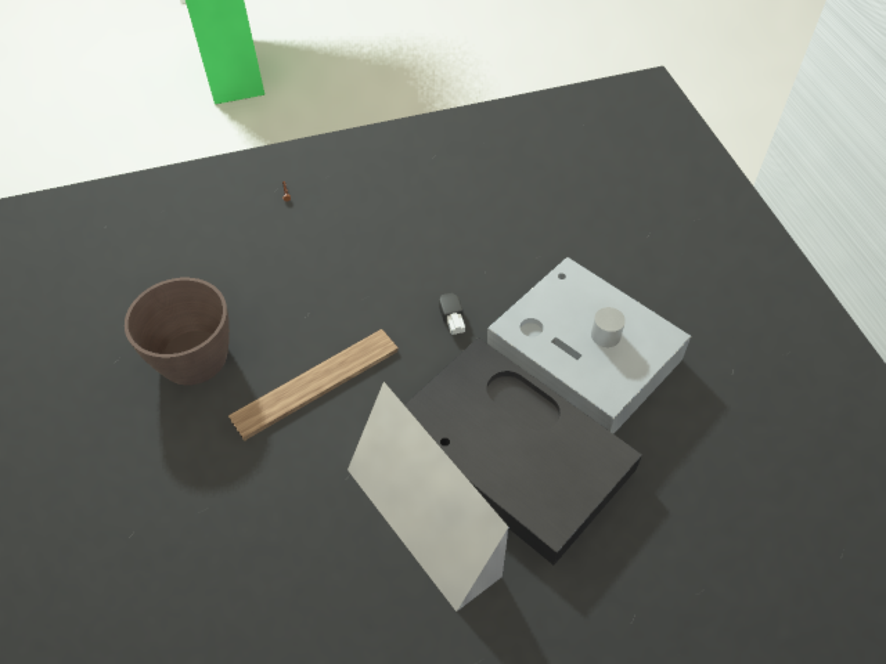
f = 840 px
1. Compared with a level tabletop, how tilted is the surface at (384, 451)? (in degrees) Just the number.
65
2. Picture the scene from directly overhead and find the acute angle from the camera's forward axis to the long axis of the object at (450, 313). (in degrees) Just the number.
14
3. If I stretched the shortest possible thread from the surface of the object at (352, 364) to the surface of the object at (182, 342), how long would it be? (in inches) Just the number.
1.6
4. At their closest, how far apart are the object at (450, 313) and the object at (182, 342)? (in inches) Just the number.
6.8
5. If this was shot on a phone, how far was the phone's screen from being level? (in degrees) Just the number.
37
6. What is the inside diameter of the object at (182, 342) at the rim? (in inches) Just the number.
2.8
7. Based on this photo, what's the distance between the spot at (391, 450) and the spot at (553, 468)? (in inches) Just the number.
4.6
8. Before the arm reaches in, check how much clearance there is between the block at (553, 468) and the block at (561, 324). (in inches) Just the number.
0.2
